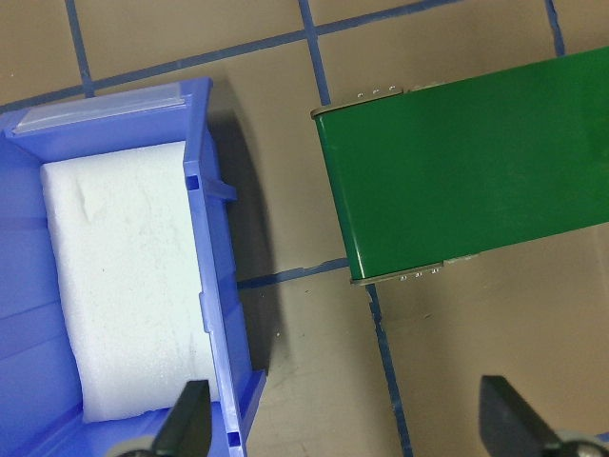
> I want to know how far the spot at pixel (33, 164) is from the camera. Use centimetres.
Depth: 42.6 cm.
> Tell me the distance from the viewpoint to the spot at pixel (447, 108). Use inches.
Looks like 15.0 in.
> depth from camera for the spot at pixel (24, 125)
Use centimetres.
About 39.8 cm from the camera.
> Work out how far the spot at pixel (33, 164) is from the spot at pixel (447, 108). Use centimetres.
That's roughly 39.0 cm.
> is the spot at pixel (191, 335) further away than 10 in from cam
yes
